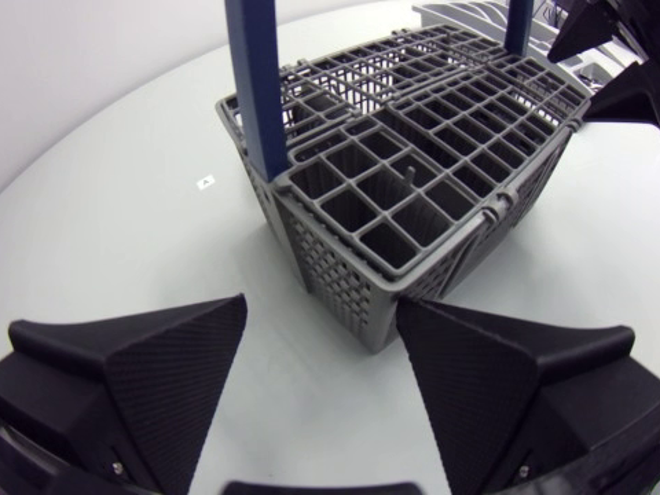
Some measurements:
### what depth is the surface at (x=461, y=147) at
5.4 inches

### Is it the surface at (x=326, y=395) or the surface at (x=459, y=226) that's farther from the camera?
the surface at (x=326, y=395)

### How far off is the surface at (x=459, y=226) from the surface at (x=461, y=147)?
2.0 inches

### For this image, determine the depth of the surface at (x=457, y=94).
5.9 inches

